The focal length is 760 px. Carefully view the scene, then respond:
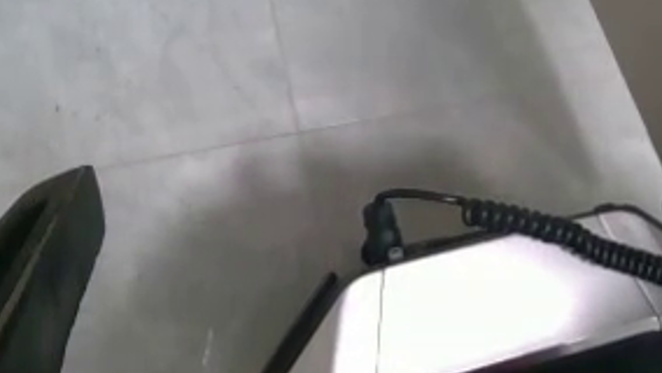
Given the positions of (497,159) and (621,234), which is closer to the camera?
(621,234)

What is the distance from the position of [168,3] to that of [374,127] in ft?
0.80

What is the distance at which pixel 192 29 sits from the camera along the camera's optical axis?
2.564ft

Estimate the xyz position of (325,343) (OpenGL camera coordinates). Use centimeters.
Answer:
(-0.5, -11.0, -51.8)

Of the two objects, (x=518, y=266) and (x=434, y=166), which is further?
(x=434, y=166)

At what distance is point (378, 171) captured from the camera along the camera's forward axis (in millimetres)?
797

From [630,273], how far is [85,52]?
54.5cm

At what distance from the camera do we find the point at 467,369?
0.53 metres

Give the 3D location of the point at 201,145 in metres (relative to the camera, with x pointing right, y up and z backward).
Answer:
(-0.132, 0.039, -0.767)

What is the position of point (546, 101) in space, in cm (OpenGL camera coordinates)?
(23.7, 9.2, -84.6)

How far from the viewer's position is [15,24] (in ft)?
2.46

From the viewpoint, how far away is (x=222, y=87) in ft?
2.56

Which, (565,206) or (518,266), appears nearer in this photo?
(518,266)

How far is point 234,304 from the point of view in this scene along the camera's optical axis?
75.1 cm

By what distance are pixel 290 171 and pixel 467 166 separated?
0.19 metres

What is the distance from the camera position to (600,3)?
695mm

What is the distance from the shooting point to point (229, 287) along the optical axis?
752 mm

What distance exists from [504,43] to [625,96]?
0.16 metres

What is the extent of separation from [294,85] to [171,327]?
27.6cm

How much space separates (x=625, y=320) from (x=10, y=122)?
1.911 feet

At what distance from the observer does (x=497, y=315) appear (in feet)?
1.77
